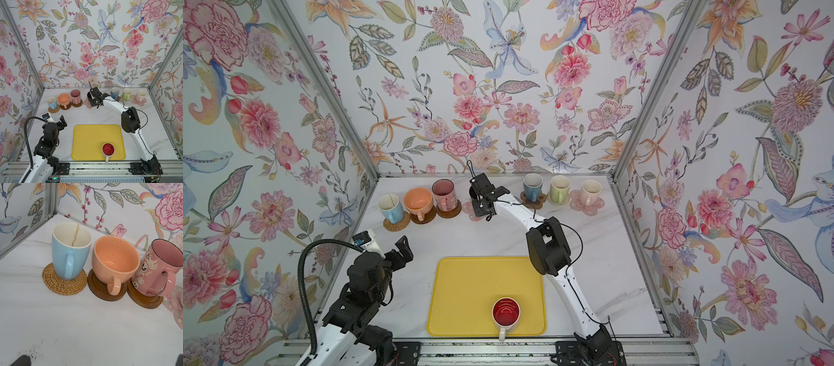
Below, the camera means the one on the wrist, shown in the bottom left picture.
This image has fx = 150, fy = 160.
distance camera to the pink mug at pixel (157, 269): 32.3 cm
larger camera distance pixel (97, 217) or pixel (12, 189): pixel (97, 217)
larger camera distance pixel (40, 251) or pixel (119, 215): pixel (119, 215)
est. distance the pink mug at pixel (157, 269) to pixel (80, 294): 18.4 cm
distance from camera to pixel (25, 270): 36.7 cm
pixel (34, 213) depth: 55.1 cm
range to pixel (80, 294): 35.9 cm
